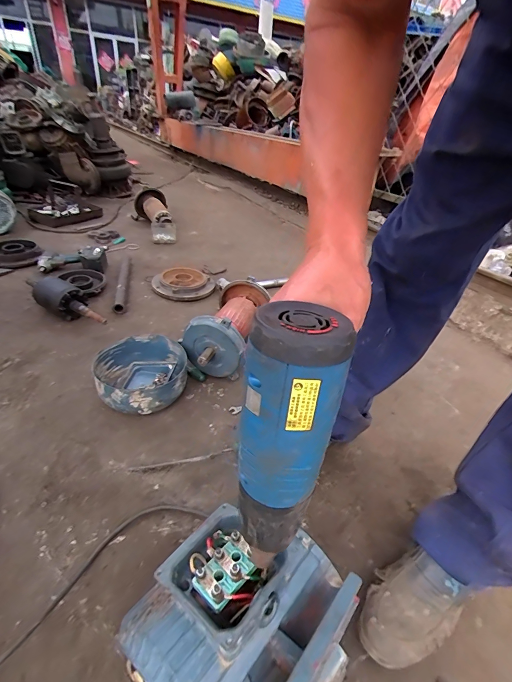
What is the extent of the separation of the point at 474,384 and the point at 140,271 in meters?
1.306

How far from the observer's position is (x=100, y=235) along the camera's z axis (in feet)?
5.302

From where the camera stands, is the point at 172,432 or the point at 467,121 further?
the point at 172,432

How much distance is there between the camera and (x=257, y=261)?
170.0 cm

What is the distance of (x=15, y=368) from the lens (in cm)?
91.5

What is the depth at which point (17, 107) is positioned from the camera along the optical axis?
168.0 cm

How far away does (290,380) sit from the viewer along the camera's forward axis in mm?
210

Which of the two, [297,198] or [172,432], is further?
[297,198]

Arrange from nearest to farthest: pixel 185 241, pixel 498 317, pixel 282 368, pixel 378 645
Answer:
pixel 282 368, pixel 378 645, pixel 498 317, pixel 185 241

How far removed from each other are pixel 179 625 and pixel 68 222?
1921 mm

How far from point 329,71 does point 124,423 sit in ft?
2.477

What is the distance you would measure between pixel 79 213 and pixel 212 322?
1438 millimetres

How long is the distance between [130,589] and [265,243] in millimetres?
1634

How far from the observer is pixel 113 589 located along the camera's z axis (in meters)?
0.529

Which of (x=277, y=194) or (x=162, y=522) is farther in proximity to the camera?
(x=277, y=194)

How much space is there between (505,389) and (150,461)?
42.43 inches

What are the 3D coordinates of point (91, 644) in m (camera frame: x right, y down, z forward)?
(-0.233, 0.430, 0.478)

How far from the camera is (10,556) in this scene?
55.0cm

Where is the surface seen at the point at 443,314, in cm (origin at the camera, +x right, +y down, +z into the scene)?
(33.1, -4.6, 59.5)

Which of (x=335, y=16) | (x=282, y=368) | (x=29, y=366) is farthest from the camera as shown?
(x=29, y=366)

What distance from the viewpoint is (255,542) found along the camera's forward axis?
29.7 cm

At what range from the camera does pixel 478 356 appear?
3.799ft

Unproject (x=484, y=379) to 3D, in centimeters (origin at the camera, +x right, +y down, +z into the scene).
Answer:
(75.1, 12.6, 110.8)
